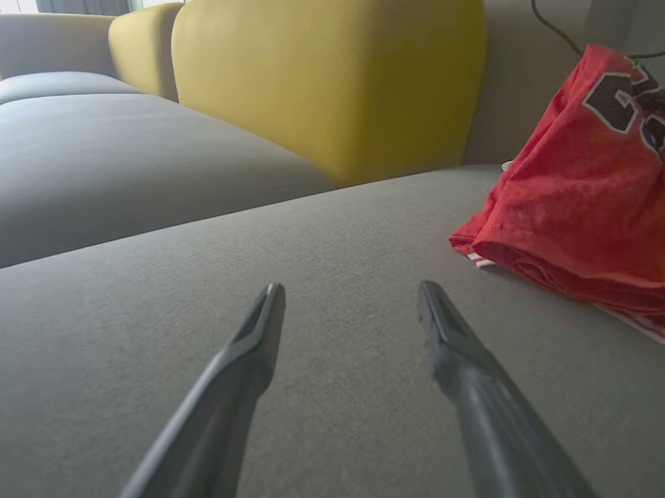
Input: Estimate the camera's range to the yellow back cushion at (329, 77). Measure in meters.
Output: 0.60
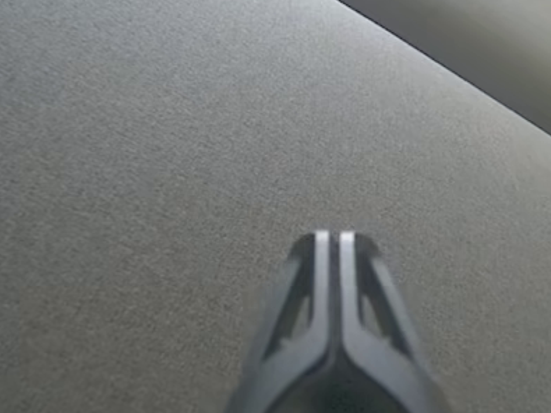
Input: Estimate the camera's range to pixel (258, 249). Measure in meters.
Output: 0.26
